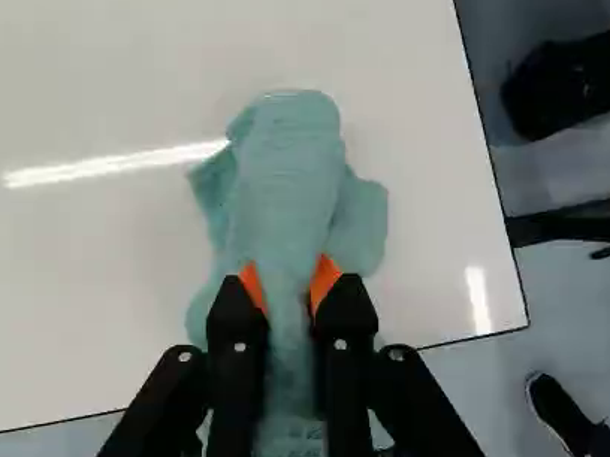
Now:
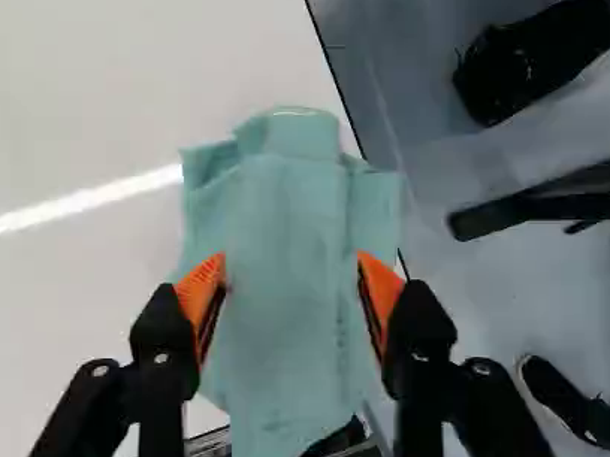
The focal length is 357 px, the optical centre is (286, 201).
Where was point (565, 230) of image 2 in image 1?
[591, 255]
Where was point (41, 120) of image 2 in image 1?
[170, 44]
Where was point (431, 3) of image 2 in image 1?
[489, 11]
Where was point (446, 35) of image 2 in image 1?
[500, 44]
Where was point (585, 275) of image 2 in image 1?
[604, 302]
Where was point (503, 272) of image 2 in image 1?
[524, 287]
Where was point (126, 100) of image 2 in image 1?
[257, 37]
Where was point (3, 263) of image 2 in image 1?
[116, 180]
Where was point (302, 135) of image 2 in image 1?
moved
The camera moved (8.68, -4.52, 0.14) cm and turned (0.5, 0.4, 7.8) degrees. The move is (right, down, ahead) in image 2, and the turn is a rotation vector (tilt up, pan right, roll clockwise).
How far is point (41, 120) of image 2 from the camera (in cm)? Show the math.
Same point in image 1: (170, 44)
Lens distortion: small
With the camera's turn undone = (170, 44) rotated by (-0.5, -0.4, -7.8) degrees = (148, 65)
Disparity in x = 148 - 41 = 107 px
Pixels from centre = 148 - 286 = -138 px
Depth = (focal length * move right - pixels from centre * move ahead) / disparity = (357 * 8.68 - (-138) * 0.14) / 107 = (3098.76 - (-19.32)) / 107 = 3118.08 / 107 = 29.1 cm
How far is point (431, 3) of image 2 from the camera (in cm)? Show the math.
Same point in image 1: (489, 11)
Lens distortion: small
With the camera's turn undone = (489, 11) rotated by (-0.5, -0.4, -7.8) degrees = (458, -10)
Disparity in x = 458 - 431 = 27 px
Pixels from centre = 458 - 286 = 172 px
Depth = (focal length * move right - pixels from centre * move ahead) / disparity = (357 * 8.68 - 172 * 0.14) / 27 = (3098.76 - 24.08) / 27 = 3074.68 / 27 = 113.9 cm
